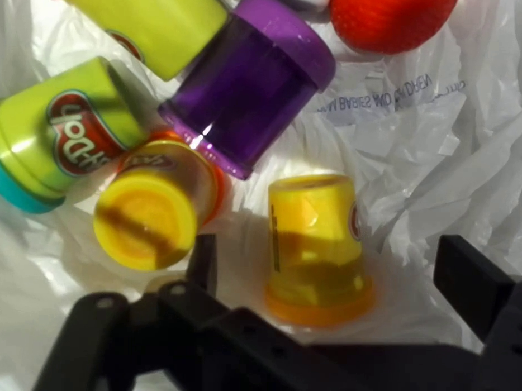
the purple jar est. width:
2.0 inches
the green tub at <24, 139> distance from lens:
5.7 inches
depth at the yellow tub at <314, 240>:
6.7 inches
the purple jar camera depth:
5.5 inches
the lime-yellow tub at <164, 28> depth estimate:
5.4 inches
